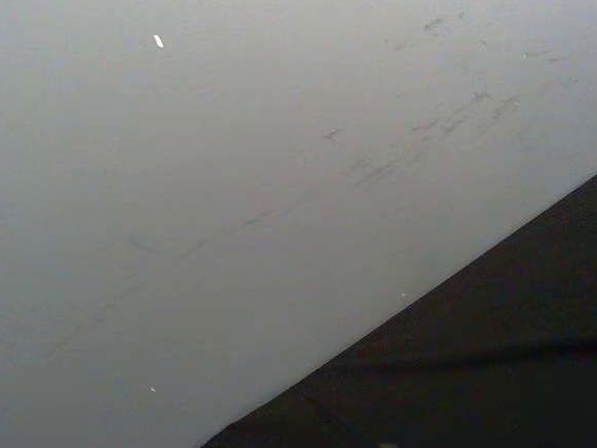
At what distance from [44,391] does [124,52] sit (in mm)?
286

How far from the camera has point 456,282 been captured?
0.385 m

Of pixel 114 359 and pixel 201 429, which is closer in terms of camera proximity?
pixel 114 359

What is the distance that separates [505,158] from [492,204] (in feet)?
0.184

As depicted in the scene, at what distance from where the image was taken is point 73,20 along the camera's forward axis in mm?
315

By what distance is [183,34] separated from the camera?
344mm

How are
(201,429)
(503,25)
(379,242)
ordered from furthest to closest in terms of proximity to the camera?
(503,25) → (379,242) → (201,429)

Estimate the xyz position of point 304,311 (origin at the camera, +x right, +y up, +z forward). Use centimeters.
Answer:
(0.5, -8.5, 40.0)

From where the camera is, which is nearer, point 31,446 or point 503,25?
point 31,446

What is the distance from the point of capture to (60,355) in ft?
1.089

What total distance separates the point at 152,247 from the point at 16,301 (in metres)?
0.111

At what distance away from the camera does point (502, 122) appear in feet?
1.521

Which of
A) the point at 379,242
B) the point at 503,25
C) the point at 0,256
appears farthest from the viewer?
the point at 503,25

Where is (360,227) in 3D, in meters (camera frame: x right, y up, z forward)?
(0.062, -0.004, 0.413)

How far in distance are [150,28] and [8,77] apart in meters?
0.116

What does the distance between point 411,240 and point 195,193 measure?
0.228 m

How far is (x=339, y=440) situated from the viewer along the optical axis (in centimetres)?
29.7

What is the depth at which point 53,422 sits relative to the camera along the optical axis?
0.334m

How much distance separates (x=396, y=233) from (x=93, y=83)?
31.4 cm

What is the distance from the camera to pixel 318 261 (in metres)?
0.401

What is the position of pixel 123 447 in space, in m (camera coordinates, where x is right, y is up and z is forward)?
(-0.152, -0.194, 0.354)

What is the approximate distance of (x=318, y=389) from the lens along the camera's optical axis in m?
0.356

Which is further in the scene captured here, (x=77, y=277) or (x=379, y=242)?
(x=379, y=242)
